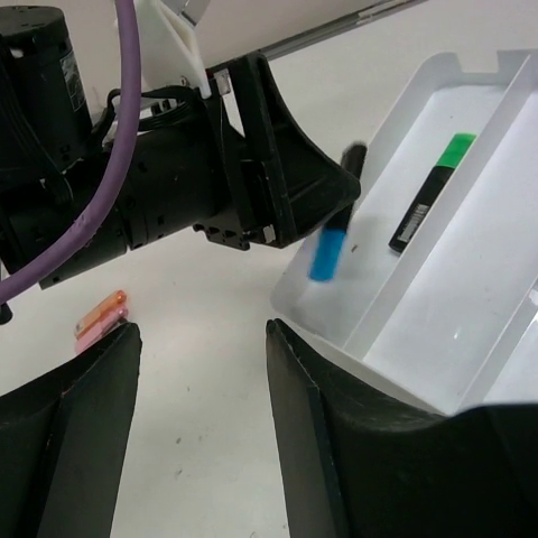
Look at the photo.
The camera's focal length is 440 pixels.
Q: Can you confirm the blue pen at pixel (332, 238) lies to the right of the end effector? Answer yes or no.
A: Yes.
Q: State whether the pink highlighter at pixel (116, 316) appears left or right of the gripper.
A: Left.
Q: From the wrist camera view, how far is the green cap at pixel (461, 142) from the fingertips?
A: 11.5 inches.
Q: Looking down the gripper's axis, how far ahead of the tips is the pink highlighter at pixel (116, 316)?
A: 8.5 inches.
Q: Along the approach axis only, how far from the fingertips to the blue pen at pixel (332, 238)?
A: 5.5 inches.
